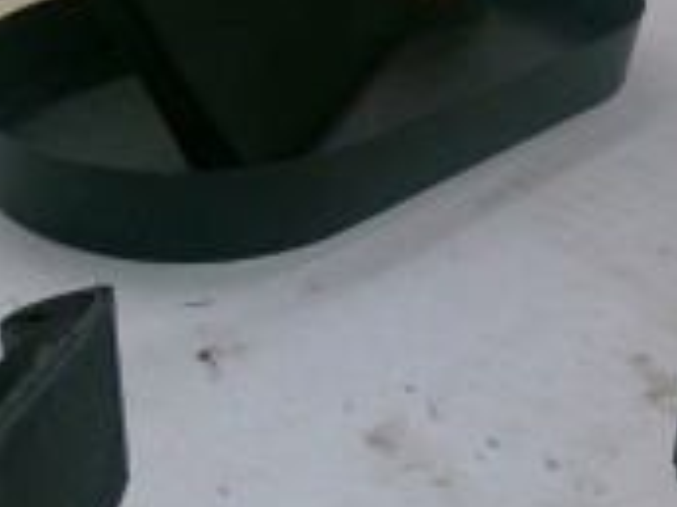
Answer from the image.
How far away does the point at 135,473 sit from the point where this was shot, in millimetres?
183 mm.
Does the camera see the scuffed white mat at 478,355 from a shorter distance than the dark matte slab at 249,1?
Yes.
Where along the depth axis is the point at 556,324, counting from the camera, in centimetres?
23.5 cm.
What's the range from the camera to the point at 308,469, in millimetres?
187 mm.
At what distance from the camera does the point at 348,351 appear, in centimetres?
22.1 cm.
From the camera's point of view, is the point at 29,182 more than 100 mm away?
Yes.
